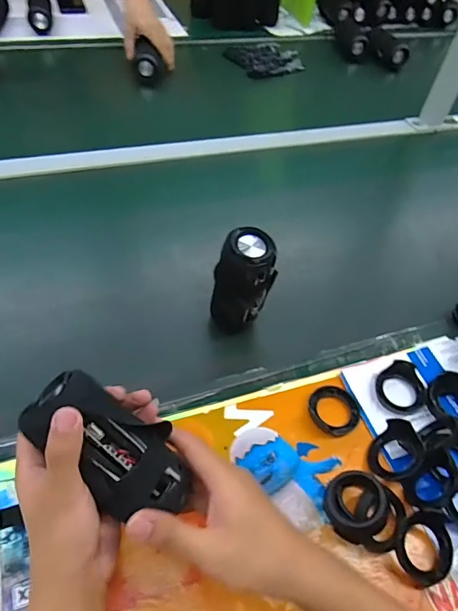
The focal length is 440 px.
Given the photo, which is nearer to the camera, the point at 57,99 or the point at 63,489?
the point at 63,489

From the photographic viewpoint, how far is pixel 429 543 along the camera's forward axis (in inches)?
18.01

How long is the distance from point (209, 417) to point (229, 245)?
20.2 cm

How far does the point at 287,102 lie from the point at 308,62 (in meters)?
0.13

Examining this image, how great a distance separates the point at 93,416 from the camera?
0.34 meters

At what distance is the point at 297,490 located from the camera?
1.547ft

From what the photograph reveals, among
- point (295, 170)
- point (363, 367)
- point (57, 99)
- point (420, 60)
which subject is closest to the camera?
point (363, 367)

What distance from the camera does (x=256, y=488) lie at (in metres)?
0.37

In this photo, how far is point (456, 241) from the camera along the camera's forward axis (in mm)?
769

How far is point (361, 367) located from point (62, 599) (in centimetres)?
40.9

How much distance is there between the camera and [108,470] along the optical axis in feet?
1.11

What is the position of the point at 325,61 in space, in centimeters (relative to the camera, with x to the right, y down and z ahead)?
(29.3, -73.8, 133.4)

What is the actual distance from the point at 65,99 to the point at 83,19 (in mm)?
216

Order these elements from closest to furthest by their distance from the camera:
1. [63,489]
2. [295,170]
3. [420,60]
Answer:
[63,489] → [295,170] → [420,60]

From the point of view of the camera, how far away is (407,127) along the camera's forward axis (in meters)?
1.01

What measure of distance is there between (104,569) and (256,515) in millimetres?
124

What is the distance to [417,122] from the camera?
3.444ft

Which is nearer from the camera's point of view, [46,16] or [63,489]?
[63,489]

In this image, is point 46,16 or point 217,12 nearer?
point 46,16

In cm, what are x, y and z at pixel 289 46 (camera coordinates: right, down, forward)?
(18.8, -80.0, 136.2)

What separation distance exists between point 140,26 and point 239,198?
478mm

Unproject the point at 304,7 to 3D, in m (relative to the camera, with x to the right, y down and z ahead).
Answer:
(0.229, -0.906, 1.340)

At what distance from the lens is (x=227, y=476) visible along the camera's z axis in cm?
35.8
